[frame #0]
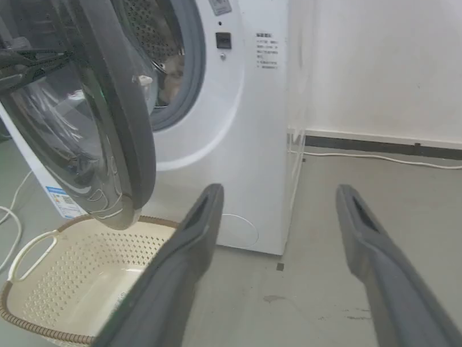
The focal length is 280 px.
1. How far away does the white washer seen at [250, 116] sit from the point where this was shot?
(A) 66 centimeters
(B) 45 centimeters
(B) 45 centimeters
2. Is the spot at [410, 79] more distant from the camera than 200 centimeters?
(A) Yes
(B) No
(B) No
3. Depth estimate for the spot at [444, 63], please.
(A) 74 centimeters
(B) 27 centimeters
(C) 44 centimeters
(A) 74 centimeters
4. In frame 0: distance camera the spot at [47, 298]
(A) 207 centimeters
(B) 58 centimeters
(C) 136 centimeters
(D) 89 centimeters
(B) 58 centimeters
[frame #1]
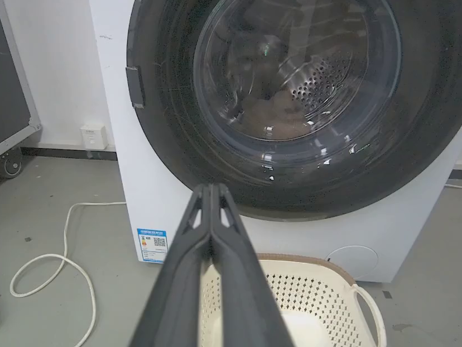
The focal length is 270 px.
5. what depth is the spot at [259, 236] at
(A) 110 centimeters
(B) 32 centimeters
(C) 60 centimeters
(C) 60 centimeters
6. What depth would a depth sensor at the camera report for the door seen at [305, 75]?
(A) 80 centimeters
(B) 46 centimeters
(B) 46 centimeters
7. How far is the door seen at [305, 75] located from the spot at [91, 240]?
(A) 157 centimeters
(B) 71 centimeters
(B) 71 centimeters
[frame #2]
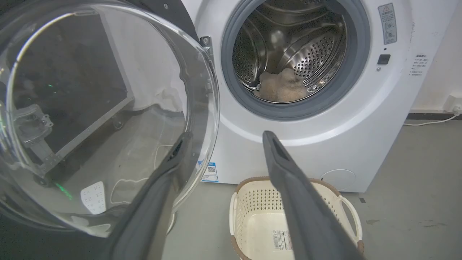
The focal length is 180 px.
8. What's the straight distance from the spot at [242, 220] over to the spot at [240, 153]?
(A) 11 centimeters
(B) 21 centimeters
(B) 21 centimeters
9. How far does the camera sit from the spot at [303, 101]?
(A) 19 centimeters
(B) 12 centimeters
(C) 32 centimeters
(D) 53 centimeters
(D) 53 centimeters
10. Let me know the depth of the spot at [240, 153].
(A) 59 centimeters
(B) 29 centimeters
(A) 59 centimeters
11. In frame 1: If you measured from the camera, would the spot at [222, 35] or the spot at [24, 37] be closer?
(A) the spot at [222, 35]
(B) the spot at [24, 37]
(A) the spot at [222, 35]
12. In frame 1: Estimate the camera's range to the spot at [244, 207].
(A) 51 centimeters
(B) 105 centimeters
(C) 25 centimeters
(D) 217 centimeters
(A) 51 centimeters
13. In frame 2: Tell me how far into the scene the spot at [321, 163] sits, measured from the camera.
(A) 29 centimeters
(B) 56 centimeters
(B) 56 centimeters
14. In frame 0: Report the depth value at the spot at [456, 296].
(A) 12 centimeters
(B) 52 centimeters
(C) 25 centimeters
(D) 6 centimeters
(B) 52 centimeters
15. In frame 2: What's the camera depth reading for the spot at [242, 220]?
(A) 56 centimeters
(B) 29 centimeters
(A) 56 centimeters
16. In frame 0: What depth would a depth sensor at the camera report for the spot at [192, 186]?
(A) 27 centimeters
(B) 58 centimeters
(B) 58 centimeters
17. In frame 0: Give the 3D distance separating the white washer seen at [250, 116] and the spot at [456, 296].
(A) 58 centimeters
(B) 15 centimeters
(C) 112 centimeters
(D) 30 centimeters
(A) 58 centimeters
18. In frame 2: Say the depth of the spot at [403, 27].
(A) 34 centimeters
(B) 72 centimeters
(A) 34 centimeters
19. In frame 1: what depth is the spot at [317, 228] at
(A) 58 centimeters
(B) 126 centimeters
(A) 58 centimeters
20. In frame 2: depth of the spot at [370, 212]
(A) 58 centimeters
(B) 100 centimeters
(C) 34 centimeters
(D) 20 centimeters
(A) 58 centimeters
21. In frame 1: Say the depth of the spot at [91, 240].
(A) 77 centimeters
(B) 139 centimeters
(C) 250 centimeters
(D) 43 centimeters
(A) 77 centimeters
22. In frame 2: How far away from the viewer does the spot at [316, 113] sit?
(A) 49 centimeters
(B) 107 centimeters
(A) 49 centimeters
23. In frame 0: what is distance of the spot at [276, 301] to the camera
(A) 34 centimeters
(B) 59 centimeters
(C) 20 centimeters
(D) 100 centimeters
(B) 59 centimeters
